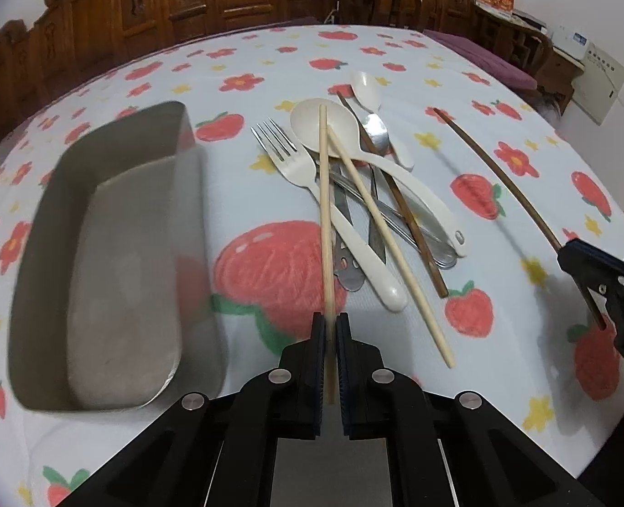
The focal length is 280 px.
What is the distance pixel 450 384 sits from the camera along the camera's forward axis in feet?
0.41

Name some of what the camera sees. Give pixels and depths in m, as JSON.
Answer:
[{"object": "pale bamboo chopstick", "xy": [325, 197], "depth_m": 0.166}, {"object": "steel tray", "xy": [117, 261], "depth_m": 0.161}, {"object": "strawberry-print tablecloth", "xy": [491, 179], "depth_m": 0.208}]

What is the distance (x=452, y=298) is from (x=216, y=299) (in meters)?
0.14

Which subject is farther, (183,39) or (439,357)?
(183,39)

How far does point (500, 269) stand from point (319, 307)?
126mm

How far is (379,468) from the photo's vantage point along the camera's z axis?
0.339ft

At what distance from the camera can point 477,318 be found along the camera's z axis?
0.470 feet

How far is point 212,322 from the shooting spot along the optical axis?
5.28 inches

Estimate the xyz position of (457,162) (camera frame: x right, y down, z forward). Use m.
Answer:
(0.129, -0.082, 0.217)

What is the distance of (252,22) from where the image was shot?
850mm

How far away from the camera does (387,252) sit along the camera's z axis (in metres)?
0.17

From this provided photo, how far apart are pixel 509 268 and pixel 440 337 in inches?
3.15

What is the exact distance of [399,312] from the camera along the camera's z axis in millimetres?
147

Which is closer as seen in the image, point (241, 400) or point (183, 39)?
point (241, 400)

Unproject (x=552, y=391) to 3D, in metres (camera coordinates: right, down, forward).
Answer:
(0.151, 0.090, 0.112)

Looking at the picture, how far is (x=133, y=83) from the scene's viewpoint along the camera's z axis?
1.119 feet

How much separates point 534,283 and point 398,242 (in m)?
0.11

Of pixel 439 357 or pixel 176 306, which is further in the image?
pixel 439 357
